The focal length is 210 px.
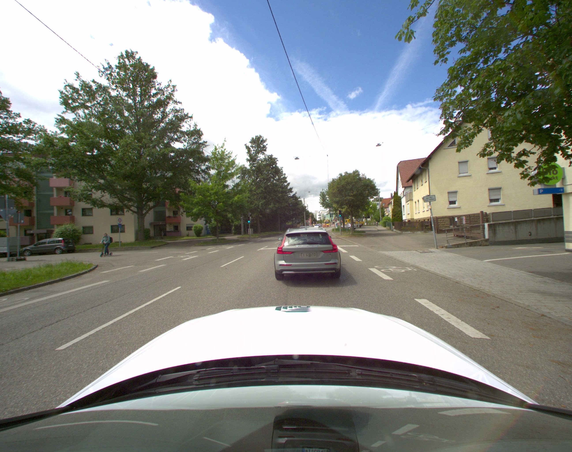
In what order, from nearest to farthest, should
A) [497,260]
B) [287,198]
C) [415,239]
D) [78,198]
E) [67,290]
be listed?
[67,290] → [497,260] → [415,239] → [78,198] → [287,198]

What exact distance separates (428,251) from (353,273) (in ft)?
21.2

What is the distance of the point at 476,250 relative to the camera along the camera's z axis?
1018 centimetres

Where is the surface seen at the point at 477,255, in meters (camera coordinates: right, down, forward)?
(7.84, 1.28, 8.94)

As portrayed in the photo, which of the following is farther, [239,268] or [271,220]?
[271,220]

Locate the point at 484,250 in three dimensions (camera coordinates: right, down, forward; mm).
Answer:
(9085, 1209, 10018)

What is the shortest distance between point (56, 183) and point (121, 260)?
101 feet

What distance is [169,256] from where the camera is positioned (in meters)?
14.2

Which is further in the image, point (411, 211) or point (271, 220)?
point (271, 220)

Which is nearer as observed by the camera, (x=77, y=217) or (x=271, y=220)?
(x=77, y=217)

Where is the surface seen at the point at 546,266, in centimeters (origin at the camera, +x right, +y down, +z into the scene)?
(812, 130, 676)

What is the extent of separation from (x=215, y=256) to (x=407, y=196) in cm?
3229

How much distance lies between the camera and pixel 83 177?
26331 mm

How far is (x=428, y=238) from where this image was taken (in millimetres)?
17047

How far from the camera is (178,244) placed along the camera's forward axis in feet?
82.5

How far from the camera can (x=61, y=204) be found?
3107cm

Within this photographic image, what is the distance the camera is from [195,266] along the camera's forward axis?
9468 mm

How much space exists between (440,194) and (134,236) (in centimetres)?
4174

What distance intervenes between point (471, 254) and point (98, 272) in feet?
53.0

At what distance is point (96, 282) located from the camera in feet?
23.6

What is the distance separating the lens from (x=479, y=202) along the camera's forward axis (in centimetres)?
2093

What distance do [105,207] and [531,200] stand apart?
45.8 metres

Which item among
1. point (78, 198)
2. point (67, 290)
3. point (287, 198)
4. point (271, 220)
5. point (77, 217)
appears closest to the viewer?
point (67, 290)
